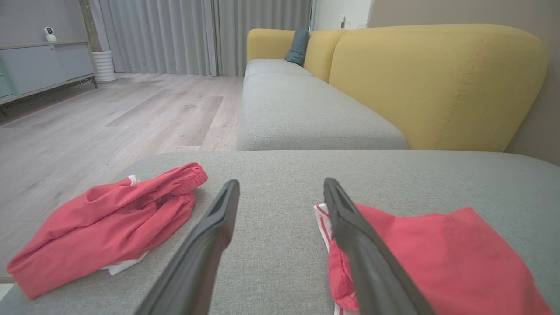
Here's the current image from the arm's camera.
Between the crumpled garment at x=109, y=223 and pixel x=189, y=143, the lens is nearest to the crumpled garment at x=109, y=223.
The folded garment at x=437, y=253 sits 20.5cm from the camera.
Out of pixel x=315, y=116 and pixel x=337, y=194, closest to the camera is pixel x=337, y=194.
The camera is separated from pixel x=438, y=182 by 37.3cm.
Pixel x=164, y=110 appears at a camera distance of 184.6cm.
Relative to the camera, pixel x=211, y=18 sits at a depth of 309.2cm.
